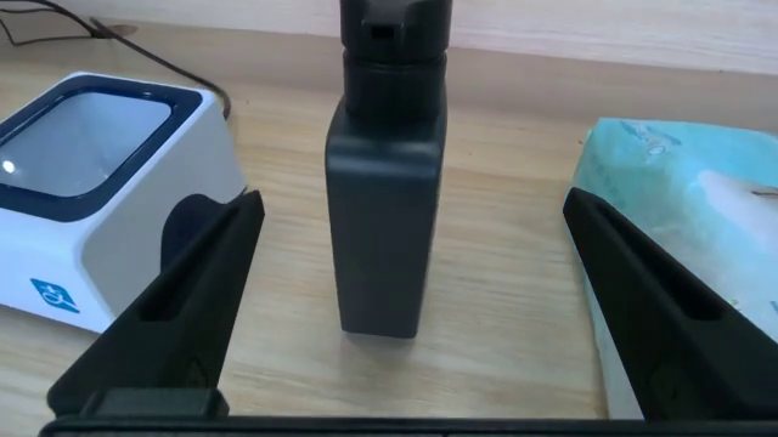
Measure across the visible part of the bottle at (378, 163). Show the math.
Actual size ≈ 3.1 cm
Opposite edges: (325, 158), (440, 170)
Size in the image = √((440 − 325)² + (170 − 158)²) = 116 px
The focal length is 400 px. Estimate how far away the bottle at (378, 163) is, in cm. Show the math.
Distance from the camera = focal length × actual size ÷ size in the image = 400 × 3.1 ÷ 116 = 10.7 cm
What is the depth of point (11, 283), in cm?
16.4
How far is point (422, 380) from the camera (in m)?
0.166
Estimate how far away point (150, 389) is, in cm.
6.4
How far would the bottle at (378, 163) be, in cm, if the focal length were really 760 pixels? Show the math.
Distance from the camera = focal length × actual size ÷ size in the image = 760 × 3.1 ÷ 116 = 20.3 cm
